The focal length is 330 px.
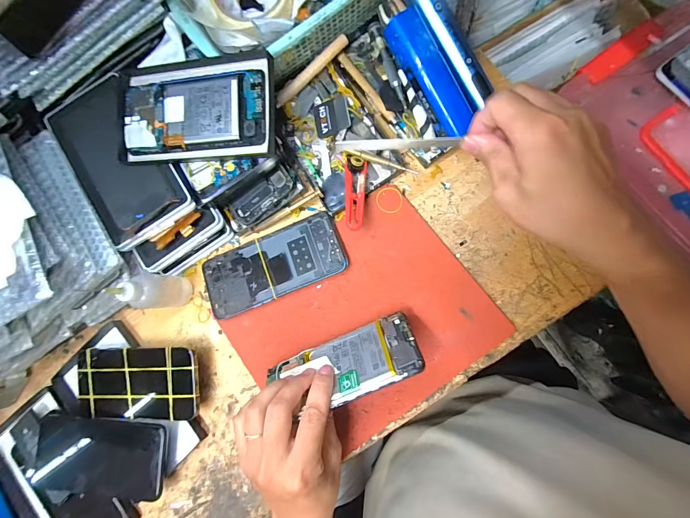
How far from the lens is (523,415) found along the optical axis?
0.352 metres

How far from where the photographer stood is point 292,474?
257 millimetres

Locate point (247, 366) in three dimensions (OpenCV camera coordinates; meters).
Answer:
(-0.110, 0.121, 0.373)

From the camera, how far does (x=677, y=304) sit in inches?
9.28

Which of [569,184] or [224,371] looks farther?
[224,371]

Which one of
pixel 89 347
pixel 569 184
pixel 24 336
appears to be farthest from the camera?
pixel 89 347

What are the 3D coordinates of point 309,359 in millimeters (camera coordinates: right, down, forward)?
(-36, 102, 335)

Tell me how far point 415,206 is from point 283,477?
0.928ft

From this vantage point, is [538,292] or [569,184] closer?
[569,184]

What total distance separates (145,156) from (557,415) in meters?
0.511

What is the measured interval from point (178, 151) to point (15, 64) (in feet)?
0.492

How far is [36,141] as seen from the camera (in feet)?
1.151

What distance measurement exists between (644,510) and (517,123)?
256mm

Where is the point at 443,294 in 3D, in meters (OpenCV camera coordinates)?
(0.103, 0.037, 0.347)

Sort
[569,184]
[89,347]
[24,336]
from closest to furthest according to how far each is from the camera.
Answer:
1. [569,184]
2. [24,336]
3. [89,347]

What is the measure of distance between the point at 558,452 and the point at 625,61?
417 millimetres

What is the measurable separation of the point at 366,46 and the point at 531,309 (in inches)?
13.53

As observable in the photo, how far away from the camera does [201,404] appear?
14.69 inches

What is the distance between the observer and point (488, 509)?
26.5cm

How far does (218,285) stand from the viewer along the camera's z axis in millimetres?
379

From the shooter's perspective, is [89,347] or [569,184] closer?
[569,184]

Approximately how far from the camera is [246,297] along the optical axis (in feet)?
1.219

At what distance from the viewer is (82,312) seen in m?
0.369
